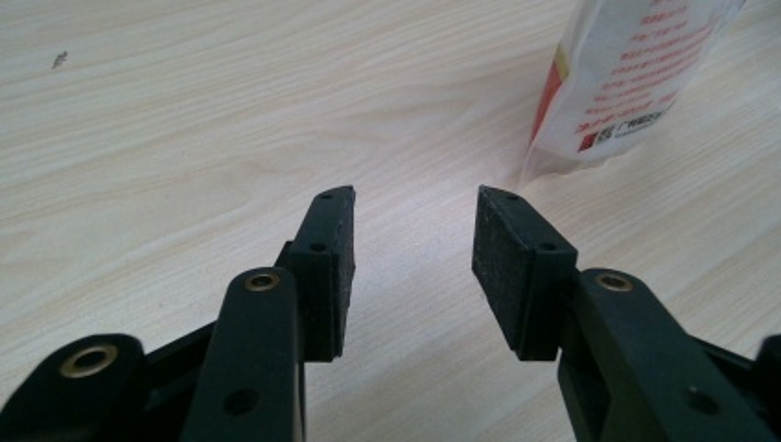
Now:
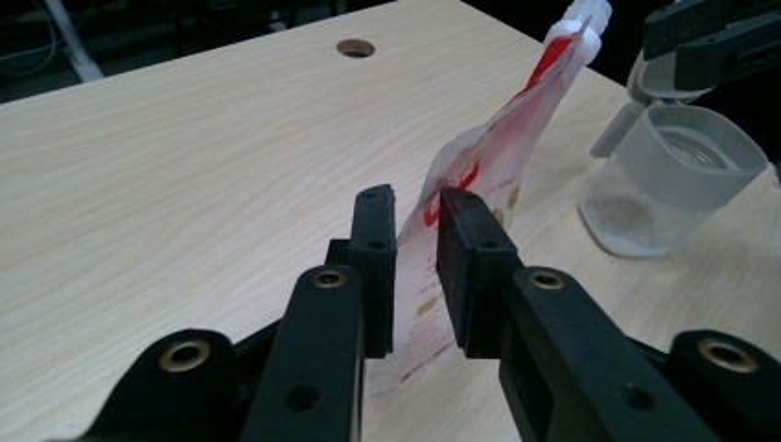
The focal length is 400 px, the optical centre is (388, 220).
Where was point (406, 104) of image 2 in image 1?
out of view
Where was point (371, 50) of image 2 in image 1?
out of view
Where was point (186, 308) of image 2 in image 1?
[308, 73]
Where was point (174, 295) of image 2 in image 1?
[294, 61]
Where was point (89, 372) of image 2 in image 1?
[204, 113]
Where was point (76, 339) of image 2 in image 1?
[193, 85]
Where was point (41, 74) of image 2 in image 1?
out of view
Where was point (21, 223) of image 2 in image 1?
out of view
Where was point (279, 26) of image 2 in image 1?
out of view
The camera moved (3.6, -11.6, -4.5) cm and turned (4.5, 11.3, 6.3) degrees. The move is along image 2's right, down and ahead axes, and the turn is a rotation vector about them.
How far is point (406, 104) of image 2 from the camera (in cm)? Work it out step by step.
Match in image 1: out of view, so can't triangulate
Depth ≈ 44.1 cm
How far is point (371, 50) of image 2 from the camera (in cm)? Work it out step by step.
Match in image 1: out of view, so can't triangulate
Depth ≈ 51.4 cm
